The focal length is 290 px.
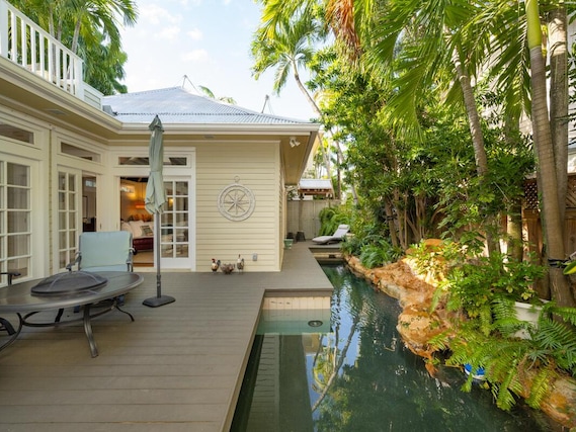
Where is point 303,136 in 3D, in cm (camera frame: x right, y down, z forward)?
(28, -148, 527)

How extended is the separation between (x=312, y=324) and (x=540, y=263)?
3.19 meters

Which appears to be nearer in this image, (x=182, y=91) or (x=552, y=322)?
(x=552, y=322)

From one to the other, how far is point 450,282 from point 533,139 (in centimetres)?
179

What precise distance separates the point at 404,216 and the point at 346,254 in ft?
9.72

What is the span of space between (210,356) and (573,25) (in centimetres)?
849

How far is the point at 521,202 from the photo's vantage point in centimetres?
397

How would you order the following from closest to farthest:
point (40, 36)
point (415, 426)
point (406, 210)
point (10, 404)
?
point (10, 404)
point (415, 426)
point (40, 36)
point (406, 210)

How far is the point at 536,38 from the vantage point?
252cm

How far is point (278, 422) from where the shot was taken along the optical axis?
235cm

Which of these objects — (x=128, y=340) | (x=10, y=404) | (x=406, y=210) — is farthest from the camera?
(x=406, y=210)

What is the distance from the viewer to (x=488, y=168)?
3562mm

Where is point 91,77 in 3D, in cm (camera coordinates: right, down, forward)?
(-929, -656, 1357)

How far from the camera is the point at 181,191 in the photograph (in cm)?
587

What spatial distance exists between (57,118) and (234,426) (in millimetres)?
4955

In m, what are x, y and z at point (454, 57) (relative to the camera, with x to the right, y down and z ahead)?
(2.13, -2.04, 3.66)

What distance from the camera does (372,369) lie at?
10.4 ft

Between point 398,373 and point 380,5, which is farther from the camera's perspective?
point 380,5

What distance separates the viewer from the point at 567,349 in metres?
2.33

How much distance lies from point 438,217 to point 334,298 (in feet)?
11.1

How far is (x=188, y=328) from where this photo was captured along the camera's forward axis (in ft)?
10.0

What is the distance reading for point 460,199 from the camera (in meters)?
4.39

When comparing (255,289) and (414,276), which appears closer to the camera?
(255,289)
